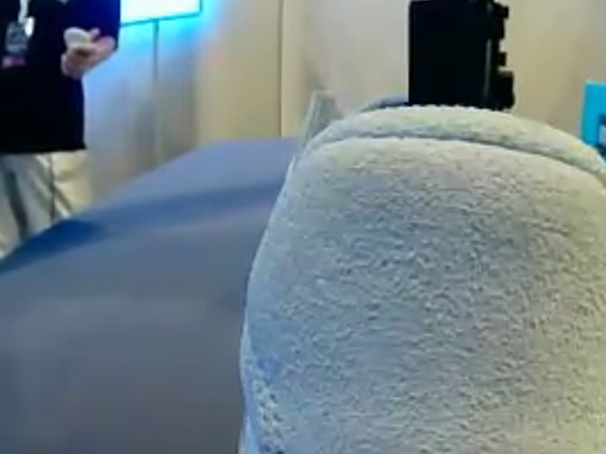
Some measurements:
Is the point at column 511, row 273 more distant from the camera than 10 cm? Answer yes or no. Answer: no
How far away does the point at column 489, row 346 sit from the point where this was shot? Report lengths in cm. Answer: Looks like 6.4 cm.
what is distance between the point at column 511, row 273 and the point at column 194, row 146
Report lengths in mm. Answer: Approximately 2159 mm.
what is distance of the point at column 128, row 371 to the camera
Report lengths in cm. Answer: Close to 21.9 cm.
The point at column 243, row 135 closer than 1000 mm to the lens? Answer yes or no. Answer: no
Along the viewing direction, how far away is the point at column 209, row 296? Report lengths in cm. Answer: The depth is 29.2 cm.
